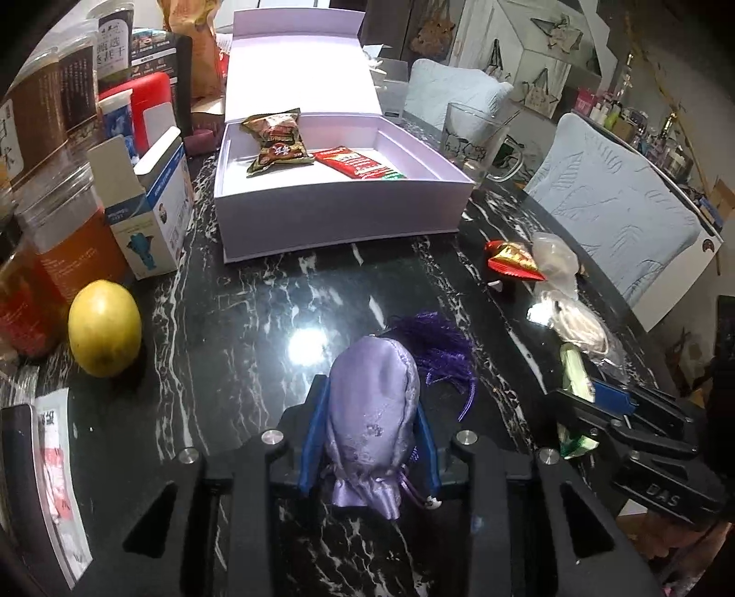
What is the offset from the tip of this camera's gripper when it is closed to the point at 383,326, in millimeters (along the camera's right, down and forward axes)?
(12, -24, 54)

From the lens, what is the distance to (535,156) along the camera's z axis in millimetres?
1616

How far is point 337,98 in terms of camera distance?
0.317 metres

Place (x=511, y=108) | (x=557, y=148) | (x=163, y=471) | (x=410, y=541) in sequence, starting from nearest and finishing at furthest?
(x=163, y=471) < (x=410, y=541) < (x=557, y=148) < (x=511, y=108)

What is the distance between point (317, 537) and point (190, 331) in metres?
0.143

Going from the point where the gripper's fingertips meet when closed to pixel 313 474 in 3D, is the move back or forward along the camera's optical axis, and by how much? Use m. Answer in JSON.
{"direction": "back", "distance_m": 0.057}

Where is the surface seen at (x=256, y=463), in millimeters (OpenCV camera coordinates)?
(-30, 42, 66)

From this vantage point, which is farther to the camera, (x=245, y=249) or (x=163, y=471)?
(x=245, y=249)

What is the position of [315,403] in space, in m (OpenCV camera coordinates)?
(-0.018, 0.034, 0.098)

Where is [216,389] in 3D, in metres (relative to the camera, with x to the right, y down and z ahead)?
(-0.084, 0.044, 0.139)

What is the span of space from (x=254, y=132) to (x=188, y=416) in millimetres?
313

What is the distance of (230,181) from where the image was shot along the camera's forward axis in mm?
270

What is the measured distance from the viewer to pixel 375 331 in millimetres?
181

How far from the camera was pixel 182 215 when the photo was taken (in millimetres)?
203

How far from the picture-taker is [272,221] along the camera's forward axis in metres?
0.188

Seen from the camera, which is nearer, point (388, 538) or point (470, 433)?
point (470, 433)

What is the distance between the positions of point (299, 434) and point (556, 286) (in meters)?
0.243

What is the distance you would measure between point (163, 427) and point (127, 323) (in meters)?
0.063

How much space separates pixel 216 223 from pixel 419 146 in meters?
0.239

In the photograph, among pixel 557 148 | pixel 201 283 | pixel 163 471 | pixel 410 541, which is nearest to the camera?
pixel 163 471

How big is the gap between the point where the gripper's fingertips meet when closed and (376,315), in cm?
6.7

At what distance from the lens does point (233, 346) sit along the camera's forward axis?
15.8cm

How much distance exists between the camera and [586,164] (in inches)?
17.73

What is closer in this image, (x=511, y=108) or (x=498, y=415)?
(x=498, y=415)

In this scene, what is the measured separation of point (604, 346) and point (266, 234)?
0.302 meters

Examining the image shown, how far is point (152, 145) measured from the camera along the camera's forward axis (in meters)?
0.176

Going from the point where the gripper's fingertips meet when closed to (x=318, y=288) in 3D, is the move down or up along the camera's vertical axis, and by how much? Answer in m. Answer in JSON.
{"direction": "up", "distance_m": 0.050}
